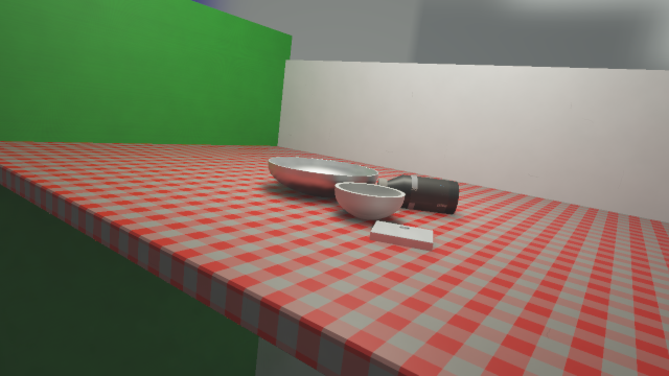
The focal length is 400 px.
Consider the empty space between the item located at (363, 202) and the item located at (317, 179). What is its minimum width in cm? 0.6
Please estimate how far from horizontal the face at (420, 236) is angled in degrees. 2
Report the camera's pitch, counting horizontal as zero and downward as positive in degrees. 10
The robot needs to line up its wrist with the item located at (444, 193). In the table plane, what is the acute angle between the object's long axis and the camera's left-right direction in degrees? 3
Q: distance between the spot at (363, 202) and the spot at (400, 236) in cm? 8.1
